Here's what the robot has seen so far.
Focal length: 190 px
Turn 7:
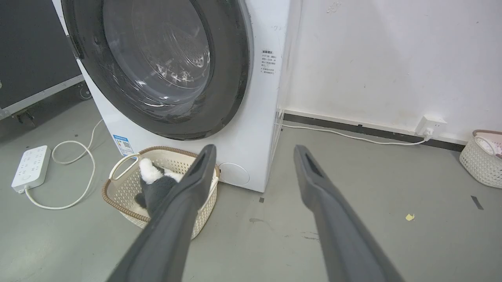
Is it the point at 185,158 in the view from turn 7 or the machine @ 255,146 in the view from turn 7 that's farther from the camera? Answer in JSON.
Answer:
{"result": "point at 185,158 in the view from turn 7"}
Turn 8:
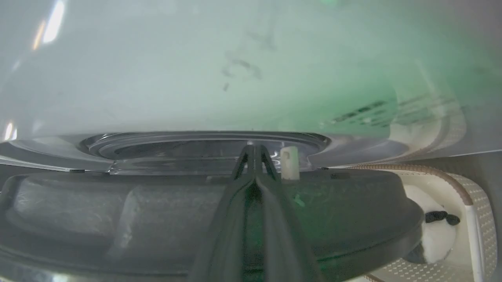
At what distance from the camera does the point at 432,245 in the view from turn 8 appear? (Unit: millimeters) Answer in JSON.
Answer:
{"result_mm": 333}
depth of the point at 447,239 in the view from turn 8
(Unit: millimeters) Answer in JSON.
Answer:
{"result_mm": 337}
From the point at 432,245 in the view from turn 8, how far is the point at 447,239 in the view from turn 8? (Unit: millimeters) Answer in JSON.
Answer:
{"result_mm": 36}
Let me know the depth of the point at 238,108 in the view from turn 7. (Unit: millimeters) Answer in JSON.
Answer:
{"result_mm": 488}
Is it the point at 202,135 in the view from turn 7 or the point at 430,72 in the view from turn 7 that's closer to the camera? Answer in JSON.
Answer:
{"result": "point at 202,135 in the view from turn 7"}
